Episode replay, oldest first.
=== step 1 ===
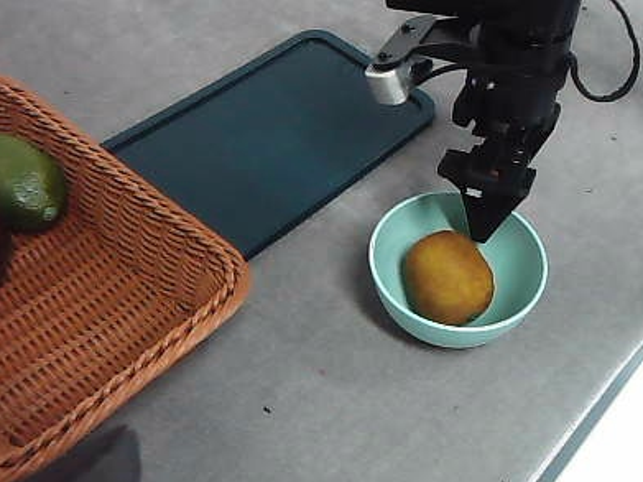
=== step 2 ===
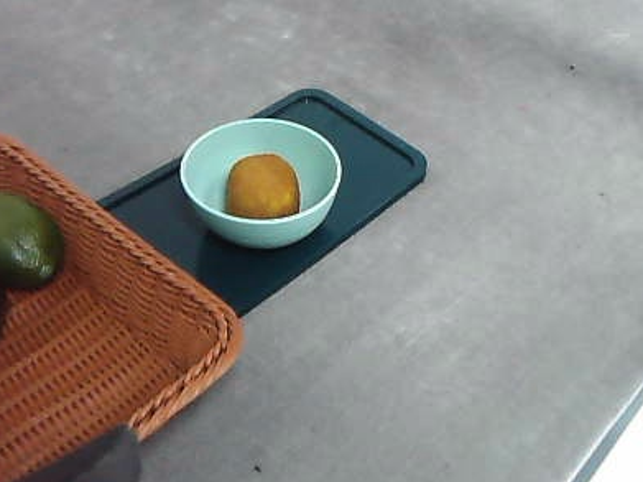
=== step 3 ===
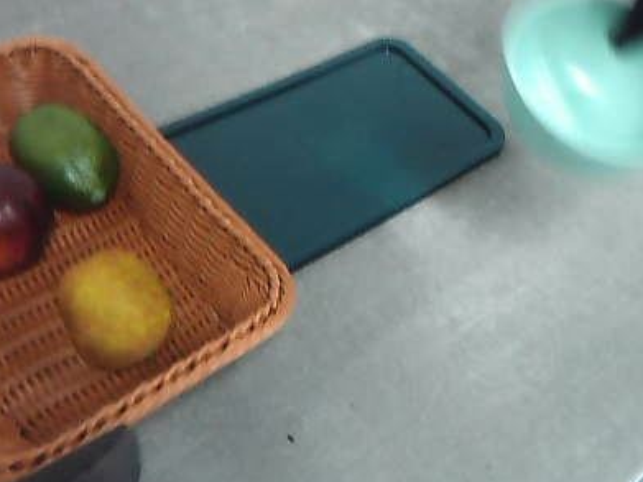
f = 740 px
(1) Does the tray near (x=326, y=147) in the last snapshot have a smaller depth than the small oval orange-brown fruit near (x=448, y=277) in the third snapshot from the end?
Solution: No
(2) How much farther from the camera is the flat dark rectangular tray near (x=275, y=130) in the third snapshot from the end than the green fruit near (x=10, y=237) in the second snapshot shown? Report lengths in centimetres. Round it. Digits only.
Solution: 13
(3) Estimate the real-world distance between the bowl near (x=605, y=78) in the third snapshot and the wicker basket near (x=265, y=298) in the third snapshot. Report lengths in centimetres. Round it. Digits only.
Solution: 29
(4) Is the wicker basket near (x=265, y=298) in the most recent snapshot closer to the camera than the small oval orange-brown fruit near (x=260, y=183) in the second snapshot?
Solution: Yes
